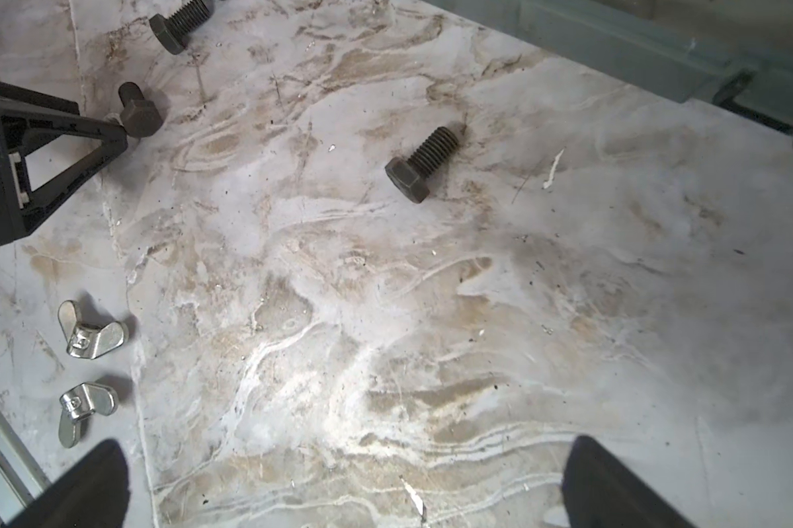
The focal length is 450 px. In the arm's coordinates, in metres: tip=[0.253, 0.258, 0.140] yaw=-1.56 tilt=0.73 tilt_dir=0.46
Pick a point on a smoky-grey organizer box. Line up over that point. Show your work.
Smoky-grey organizer box: pixel (782, 6)
Going straight down, the gripper lands at: (445, 373)
Offset right in the image ~ 0.139 m
Offset up in the image ~ 0.141 m
Image right, in the arm's axes = (cos(yaw), sin(yaw)) = (cos(-1.56), sin(-1.56)) = (0.011, -1.000)
Image up, in the arm's axes = (-sin(yaw), cos(yaw)) = (1.000, 0.011)
Move = offset right * image right + offset up * image up = 0.139 * (0.011, -1.000) + 0.141 * (1.000, 0.011) = (0.143, -0.137) m
New position = tip + move = (0.253, 0.258) + (0.143, -0.137) = (0.396, 0.121) m
Distance to move = sqrt(0.143**2 + (-0.137)**2) = 0.198 m
Lined up before moving (within 0.02 m)? 0.198 >= 0.02, so no
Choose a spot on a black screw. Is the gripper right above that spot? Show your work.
Black screw: pixel (407, 171)
Going straight down, the gripper lands at: (445, 373)
Offset right in the image ~ -0.010 m
Offset up in the image ~ 0.085 m
Image right, in the arm's axes = (cos(yaw), sin(yaw)) = (cos(-1.56), sin(-1.56)) = (0.011, -1.000)
Image up, in the arm's axes = (-sin(yaw), cos(yaw)) = (1.000, 0.011)
Move = offset right * image right + offset up * image up = -0.010 * (0.011, -1.000) + 0.085 * (1.000, 0.011) = (0.085, 0.011) m
New position = tip + move = (0.253, 0.258) + (0.085, 0.011) = (0.338, 0.269) m
Distance to move = sqrt(0.085**2 + 0.011**2) = 0.086 m
Lined up (within 0.02 m)? 0.086 >= 0.02, so no
